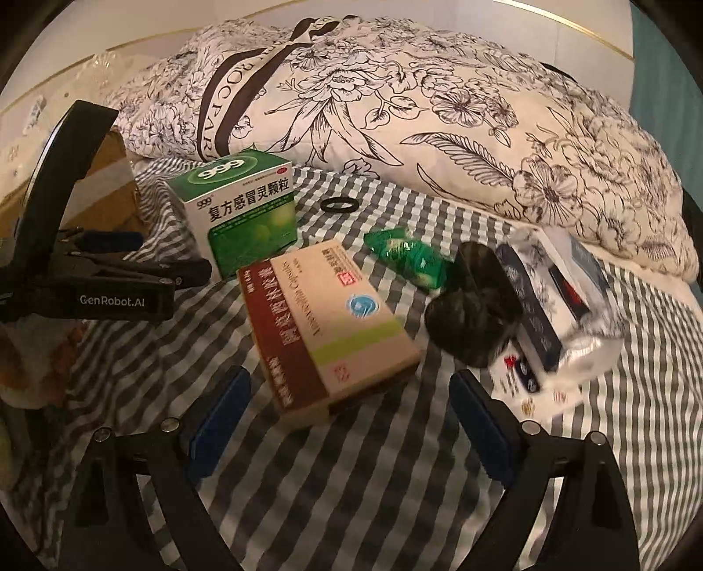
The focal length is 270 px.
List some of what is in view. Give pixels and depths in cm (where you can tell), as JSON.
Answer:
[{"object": "black ring", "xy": [339, 204]}, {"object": "black roll", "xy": [479, 304], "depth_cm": 14.2}, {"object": "green foil packet", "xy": [409, 254], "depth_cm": 18.8}]

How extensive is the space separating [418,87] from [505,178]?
161 millimetres

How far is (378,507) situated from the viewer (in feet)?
0.321

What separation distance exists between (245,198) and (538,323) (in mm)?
223

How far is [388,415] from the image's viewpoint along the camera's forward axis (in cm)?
13.2

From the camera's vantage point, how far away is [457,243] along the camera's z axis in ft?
0.789

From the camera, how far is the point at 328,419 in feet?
0.418

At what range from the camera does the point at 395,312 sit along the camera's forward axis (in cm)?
18.3

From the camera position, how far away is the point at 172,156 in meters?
0.433

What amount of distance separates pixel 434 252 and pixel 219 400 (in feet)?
0.538

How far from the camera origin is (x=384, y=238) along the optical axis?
205 mm

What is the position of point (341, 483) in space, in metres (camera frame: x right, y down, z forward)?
(-0.005, 0.089, 0.107)

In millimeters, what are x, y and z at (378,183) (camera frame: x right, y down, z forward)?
(32, -131, 300)

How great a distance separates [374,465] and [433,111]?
13.68 inches

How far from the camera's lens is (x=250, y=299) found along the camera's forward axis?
152 millimetres

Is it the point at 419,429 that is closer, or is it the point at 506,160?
the point at 419,429

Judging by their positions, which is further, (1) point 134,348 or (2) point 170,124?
(2) point 170,124

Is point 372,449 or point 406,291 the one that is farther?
point 406,291
